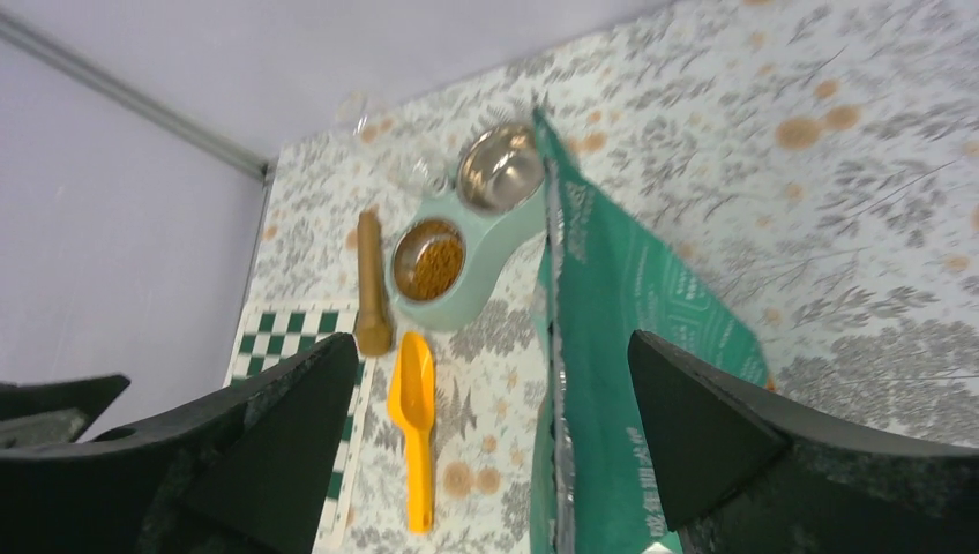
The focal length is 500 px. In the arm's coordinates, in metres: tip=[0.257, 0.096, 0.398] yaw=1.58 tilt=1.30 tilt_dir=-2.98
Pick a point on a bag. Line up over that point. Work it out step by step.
Bag: pixel (613, 277)
Spot straight below the gripper: (699, 437)
Error right in the image ≈ 0.007 m (as if seen from straight overhead; perspective puts the point's pixel left of the landing spot)
Error up in the image ≈ 0.064 m
Image right, in the arm's axes = (cos(yaw), sin(yaw)) = (cos(1.58), sin(1.58)) = (-0.009, 1.000)
Image up, in the arm's axes = (-sin(yaw), cos(yaw)) = (-1.000, -0.009)
Move = error right × image right + error up × image up = 0.007 × (-0.009, 1.000) + 0.064 × (-1.000, -0.009) = (-0.064, 0.006) m
New position = tip + move = (0.257, 0.096) + (-0.064, 0.006) = (0.193, 0.102) m
Distance to move = √((-0.064)² + 0.006²) = 0.064 m
Lined up already (within 0.02 m)? 0.064 ≥ 0.02, so no
